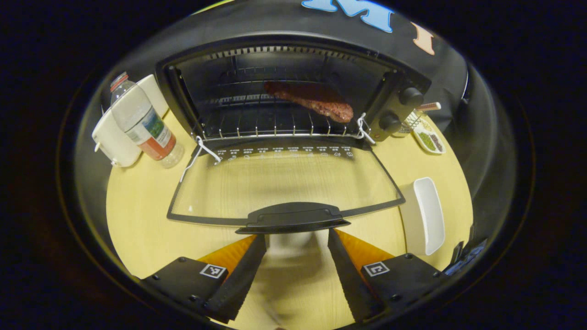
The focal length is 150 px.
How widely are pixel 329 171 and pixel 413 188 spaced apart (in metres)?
0.134

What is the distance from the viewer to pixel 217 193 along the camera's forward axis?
0.569 ft

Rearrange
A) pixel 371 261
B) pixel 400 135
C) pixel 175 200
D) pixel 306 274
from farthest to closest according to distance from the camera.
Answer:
pixel 400 135 > pixel 175 200 > pixel 306 274 > pixel 371 261

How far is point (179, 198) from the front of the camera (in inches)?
6.41

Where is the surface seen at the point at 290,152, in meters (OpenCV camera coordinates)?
(-0.006, -0.027, 0.216)

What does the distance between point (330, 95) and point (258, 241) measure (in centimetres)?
22.6

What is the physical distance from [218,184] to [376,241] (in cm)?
24.1

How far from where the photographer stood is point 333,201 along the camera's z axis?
178mm

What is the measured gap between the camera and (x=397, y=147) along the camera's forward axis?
257mm

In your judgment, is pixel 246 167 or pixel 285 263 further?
pixel 246 167

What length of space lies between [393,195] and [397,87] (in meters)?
0.175

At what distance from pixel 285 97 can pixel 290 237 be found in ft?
0.692

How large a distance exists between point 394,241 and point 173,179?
1.244 ft

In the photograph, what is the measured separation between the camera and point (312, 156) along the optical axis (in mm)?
214

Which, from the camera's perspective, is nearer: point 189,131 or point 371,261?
point 371,261

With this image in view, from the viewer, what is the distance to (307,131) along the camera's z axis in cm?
20.3

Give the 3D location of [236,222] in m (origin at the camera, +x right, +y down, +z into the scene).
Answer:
(-0.064, 0.070, 0.146)

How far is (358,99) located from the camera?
175 mm

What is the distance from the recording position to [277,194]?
0.594ft

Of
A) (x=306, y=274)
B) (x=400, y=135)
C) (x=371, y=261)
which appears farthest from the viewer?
(x=400, y=135)

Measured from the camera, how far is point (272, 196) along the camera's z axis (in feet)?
0.585

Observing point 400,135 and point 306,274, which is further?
point 400,135

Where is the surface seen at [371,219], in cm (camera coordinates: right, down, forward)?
(11.1, 8.4, 17.8)
